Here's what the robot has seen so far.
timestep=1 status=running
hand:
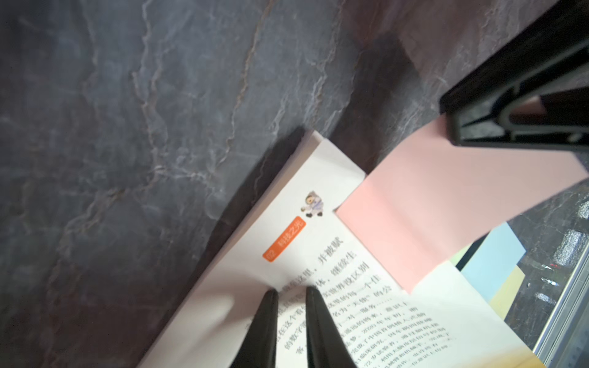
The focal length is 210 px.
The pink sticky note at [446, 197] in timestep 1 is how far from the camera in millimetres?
roughly 83 millimetres
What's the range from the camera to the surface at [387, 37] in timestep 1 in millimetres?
roughly 102 millimetres
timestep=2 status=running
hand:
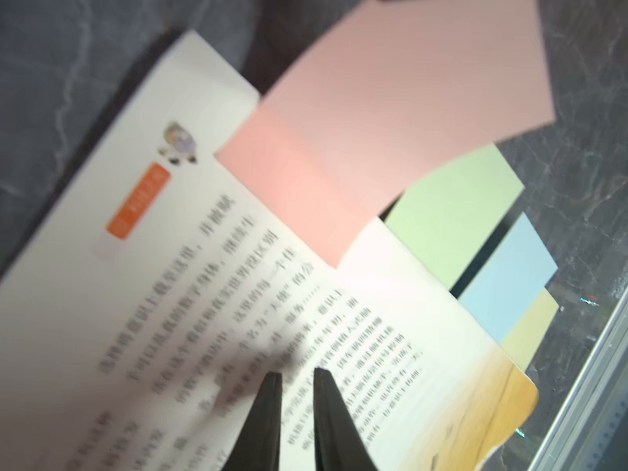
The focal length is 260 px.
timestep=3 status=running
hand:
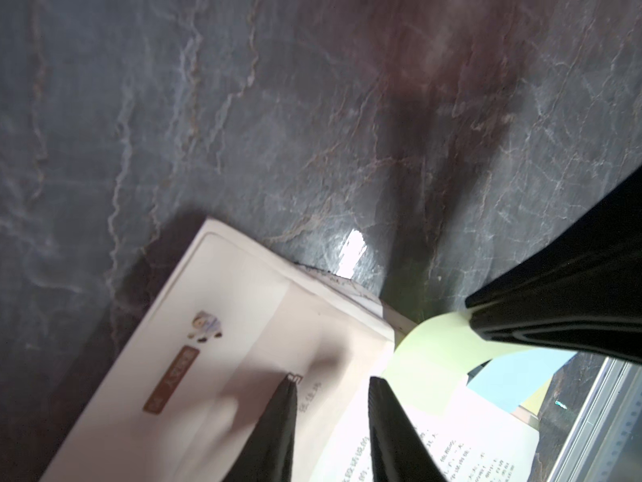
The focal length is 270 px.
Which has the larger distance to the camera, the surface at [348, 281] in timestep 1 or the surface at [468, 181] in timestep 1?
the surface at [348, 281] in timestep 1
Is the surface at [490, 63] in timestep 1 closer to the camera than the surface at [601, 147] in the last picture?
yes
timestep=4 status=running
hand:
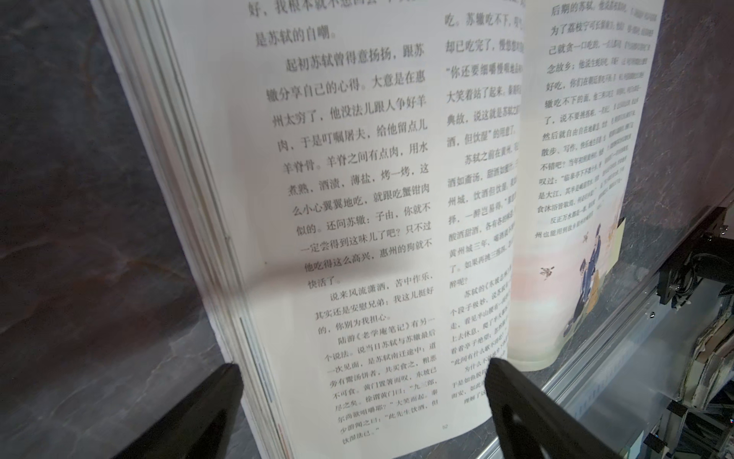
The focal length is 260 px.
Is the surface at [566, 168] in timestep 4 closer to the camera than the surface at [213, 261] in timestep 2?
no
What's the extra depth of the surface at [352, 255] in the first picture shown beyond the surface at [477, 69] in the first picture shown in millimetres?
roughly 30 millimetres
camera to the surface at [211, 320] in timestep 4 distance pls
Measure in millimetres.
roughly 115 millimetres
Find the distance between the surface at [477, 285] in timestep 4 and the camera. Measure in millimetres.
roughly 148 millimetres
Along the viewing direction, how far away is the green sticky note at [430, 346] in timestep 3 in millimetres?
roughly 120 millimetres
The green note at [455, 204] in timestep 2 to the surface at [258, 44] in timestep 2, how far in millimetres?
roughly 98 millimetres
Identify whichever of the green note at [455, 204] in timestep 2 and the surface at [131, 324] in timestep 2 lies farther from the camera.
the green note at [455, 204] in timestep 2
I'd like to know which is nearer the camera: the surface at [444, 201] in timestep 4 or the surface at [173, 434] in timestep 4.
the surface at [173, 434] in timestep 4
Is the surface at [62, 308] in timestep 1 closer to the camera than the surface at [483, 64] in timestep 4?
yes
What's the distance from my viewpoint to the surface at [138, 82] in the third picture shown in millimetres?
roughly 75 millimetres
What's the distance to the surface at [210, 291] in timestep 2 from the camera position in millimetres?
roughly 82 millimetres
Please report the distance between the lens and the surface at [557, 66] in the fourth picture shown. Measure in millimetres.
roughly 132 millimetres
